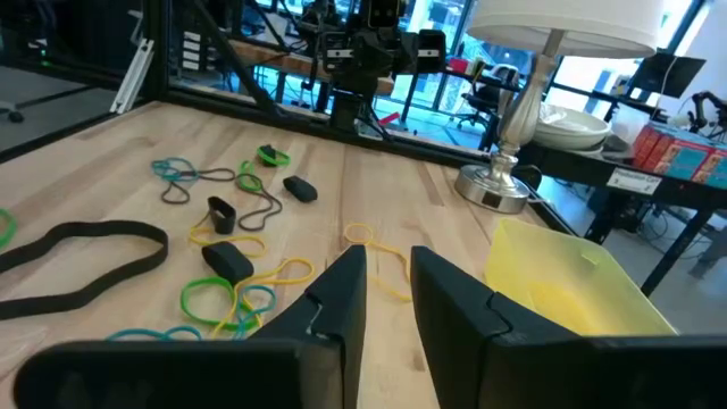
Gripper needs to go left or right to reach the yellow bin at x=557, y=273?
right
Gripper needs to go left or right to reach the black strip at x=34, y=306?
left
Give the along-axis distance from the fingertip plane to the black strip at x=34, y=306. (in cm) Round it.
11cm
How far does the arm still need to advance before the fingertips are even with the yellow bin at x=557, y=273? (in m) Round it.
0.28m
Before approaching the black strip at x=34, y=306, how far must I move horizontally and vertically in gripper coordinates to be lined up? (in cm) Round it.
24cm left; 10cm down
